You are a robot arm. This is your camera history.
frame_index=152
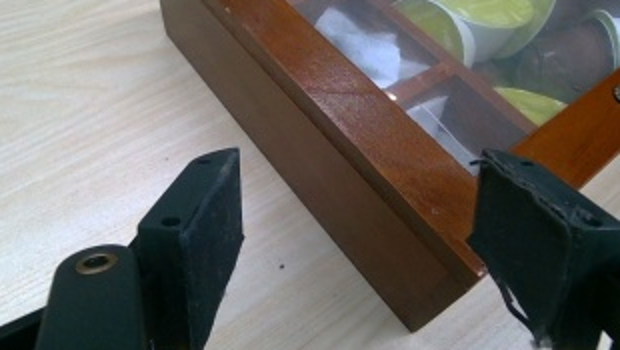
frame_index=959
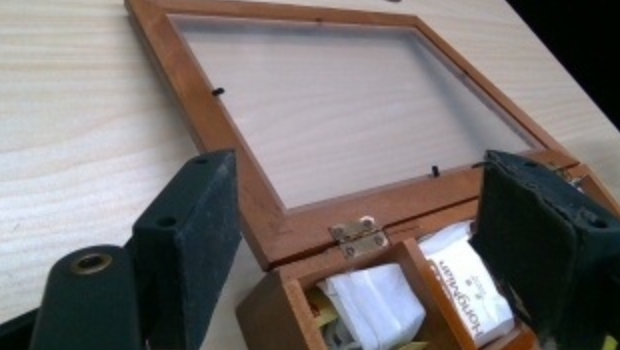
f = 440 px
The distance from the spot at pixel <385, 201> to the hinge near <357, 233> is twenty-nine millimetres.
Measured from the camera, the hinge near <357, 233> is one hundred eighty-three millimetres away.
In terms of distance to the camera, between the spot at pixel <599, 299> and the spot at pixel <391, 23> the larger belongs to the spot at pixel <391, 23>.
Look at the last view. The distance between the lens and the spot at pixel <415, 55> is three hundred ninety-one millimetres.
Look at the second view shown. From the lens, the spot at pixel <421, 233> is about one hundred ninety-eight millimetres away.
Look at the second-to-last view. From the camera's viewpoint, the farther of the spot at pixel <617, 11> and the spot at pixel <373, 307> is the spot at pixel <617, 11>.
